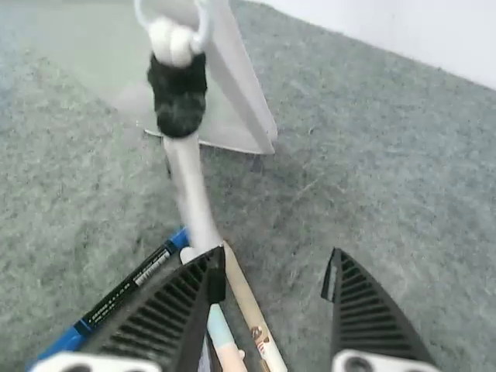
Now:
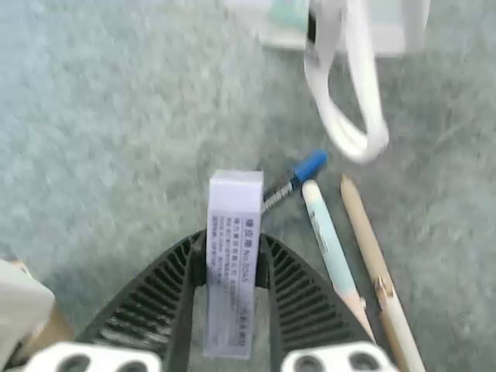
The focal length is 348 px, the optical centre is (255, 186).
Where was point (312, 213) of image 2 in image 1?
hidden
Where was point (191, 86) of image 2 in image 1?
[72, 174]
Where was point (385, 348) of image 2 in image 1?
out of view
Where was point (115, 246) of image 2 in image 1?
out of view
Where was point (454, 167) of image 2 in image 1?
[313, 216]
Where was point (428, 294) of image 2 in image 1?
[303, 334]
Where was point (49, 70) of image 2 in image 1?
out of view
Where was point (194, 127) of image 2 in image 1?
[73, 211]
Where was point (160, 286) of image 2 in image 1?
on the gripper
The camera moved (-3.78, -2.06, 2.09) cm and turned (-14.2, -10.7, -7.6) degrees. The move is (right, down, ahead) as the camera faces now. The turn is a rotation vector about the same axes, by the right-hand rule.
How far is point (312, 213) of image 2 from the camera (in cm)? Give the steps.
Same point in image 1: hidden, so can't triangulate
Depth by eye ≈ 21.9 cm
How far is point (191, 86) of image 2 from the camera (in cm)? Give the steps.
Same point in image 1: (72, 174)
Lens distortion: small
Without the rotation = (72, 174) rotated by (14.2, 10.7, 7.6) degrees = (151, 70)
Disparity in x = 151 − 191 = -40 px
Pixels from centre = 151 − 255 = -104 px
Depth = (focal length × move right − pixels from centre × move ahead) ÷ disparity = (348 × (-3.78) − (-104) × 2.09) ÷ (-40) = (-1315.44 − (-217.36)) ÷ (-40) = -1098.08 ÷ (-40) = 27.5 cm
